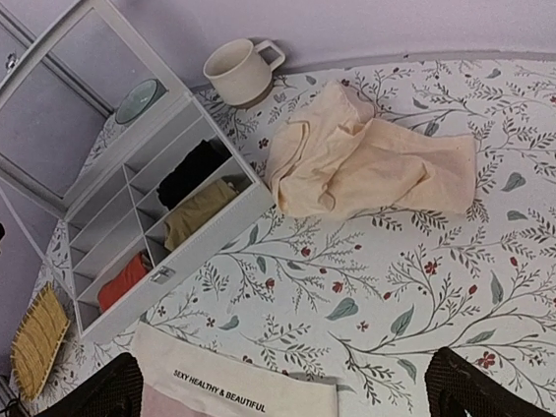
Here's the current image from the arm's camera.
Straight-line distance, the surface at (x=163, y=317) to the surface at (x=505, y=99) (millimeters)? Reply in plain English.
In the real scene, the surface at (x=163, y=317) and the surface at (x=505, y=99) are separated by 520 millimeters, point to point.
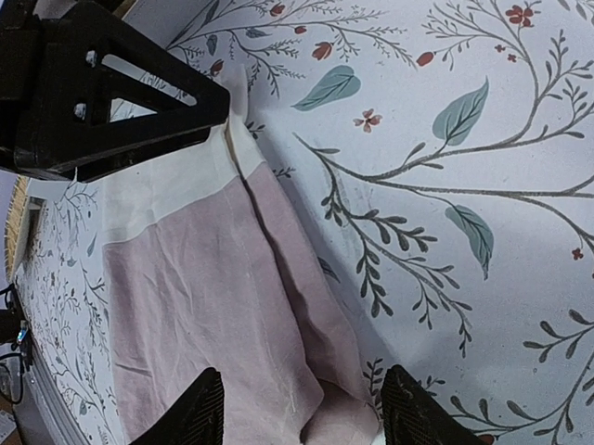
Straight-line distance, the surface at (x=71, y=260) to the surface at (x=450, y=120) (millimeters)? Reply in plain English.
In the real scene, the surface at (x=71, y=260) and the surface at (x=450, y=120) are separated by 342 millimeters, point to point.
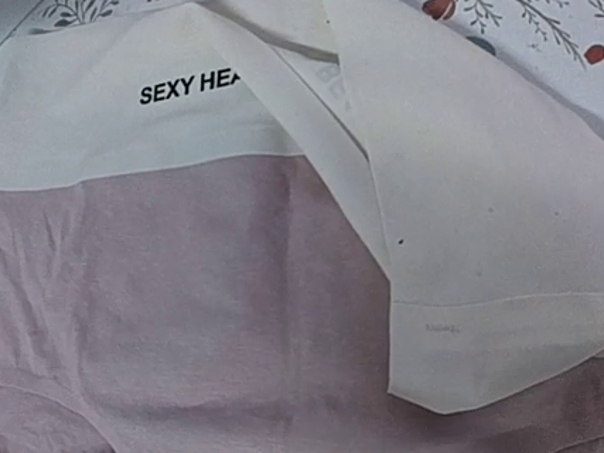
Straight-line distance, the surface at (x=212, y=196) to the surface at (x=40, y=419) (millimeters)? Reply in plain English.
In the real scene, the surface at (x=212, y=196) and the surface at (x=40, y=419) are separated by 127 millimeters, point to point.
